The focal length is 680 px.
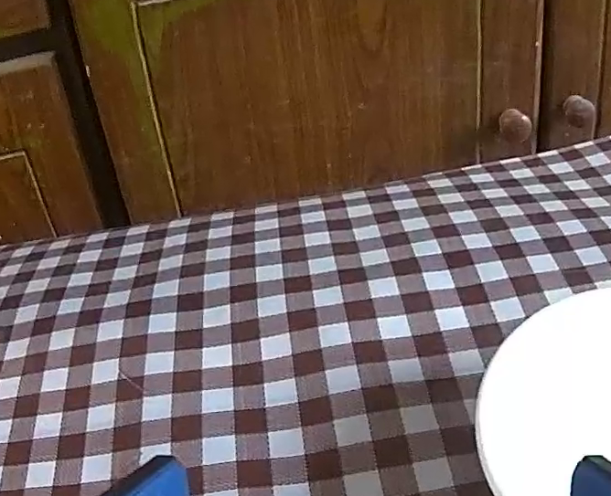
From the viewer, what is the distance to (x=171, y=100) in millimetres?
541

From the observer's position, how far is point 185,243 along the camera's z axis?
43.9 centimetres

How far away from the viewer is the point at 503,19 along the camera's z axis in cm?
49.9

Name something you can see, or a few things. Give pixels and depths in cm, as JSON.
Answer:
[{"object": "checked tabletop", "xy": [201, 327], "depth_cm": 36.4}]

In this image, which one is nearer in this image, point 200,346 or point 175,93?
point 200,346

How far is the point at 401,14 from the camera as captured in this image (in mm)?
500

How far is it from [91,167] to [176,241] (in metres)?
0.198

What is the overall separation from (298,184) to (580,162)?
0.238 metres

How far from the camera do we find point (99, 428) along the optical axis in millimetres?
317

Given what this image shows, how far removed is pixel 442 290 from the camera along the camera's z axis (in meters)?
0.362

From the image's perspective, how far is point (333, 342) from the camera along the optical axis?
341mm

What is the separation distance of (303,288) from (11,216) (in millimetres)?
371

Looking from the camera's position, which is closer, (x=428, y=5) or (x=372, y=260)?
(x=372, y=260)

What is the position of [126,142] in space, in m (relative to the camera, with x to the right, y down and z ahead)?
(-0.153, -0.091, 0.562)

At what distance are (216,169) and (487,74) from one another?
240 mm

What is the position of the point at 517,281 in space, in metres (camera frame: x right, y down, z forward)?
(0.116, 0.018, 0.359)

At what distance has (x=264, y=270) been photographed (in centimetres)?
39.5
